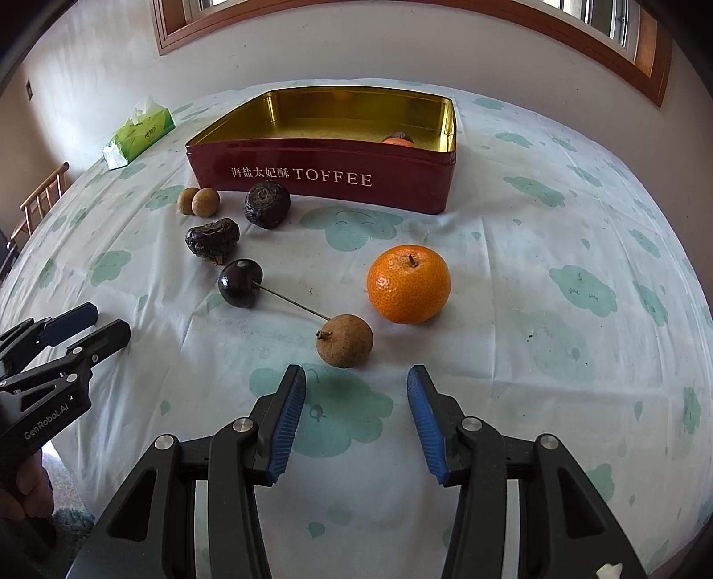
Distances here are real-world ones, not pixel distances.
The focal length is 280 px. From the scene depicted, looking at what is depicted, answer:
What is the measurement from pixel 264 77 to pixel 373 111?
0.57 meters

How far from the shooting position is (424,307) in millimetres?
124

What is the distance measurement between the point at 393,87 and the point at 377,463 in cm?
57.0

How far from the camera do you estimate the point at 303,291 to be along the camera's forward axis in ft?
0.51

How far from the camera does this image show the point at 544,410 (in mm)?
111

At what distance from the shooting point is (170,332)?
5.53 inches

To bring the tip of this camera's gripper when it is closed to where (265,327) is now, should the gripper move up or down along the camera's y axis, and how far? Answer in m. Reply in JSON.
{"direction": "up", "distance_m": 0.023}

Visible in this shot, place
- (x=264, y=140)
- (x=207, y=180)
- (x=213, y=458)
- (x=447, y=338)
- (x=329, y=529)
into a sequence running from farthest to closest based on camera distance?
1. (x=207, y=180)
2. (x=264, y=140)
3. (x=447, y=338)
4. (x=329, y=529)
5. (x=213, y=458)

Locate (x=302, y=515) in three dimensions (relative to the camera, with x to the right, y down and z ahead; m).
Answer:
(-0.023, 0.094, 0.093)

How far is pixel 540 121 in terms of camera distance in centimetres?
36.1

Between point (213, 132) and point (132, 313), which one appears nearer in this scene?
point (132, 313)

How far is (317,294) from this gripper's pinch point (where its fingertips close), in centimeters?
5.3

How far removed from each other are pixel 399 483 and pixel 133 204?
0.37 meters

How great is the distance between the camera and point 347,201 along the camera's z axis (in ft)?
0.66

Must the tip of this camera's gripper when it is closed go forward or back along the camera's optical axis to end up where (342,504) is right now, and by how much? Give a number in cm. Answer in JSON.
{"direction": "back", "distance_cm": 3.3}

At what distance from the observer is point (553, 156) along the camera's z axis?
272mm

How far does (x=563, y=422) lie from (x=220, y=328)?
0.657 feet

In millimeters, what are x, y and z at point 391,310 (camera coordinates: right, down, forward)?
(17, 4, 127)

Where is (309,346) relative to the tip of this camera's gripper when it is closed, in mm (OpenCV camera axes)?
(-24, -14, 8)

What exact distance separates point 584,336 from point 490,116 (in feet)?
1.31

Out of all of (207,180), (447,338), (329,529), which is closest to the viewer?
(329,529)

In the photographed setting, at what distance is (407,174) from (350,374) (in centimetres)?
13.2

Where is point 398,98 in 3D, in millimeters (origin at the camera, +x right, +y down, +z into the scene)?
(51, -241, 255)

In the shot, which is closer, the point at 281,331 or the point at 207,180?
the point at 281,331

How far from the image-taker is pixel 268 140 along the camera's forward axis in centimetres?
16.7

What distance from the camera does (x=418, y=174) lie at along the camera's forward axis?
165 millimetres

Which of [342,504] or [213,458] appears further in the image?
[342,504]
